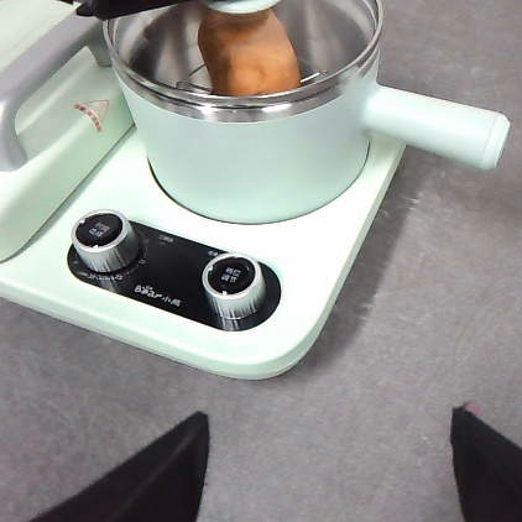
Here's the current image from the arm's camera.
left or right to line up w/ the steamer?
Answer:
left
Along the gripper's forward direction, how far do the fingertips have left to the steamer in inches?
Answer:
8.3
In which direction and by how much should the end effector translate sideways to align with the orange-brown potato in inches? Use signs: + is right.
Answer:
-1.7
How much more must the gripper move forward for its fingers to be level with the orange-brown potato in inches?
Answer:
9.5
